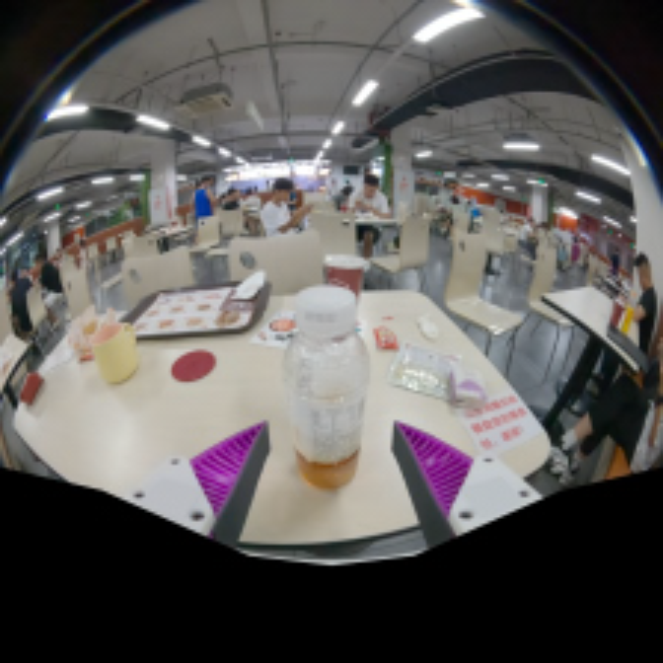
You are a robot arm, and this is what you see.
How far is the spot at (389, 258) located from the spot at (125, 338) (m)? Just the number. 2.19
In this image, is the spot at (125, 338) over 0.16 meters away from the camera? yes
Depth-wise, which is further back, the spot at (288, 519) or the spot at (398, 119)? spot at (398, 119)
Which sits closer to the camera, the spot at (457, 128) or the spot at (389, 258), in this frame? spot at (389, 258)
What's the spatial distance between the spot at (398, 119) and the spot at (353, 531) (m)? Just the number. 6.90
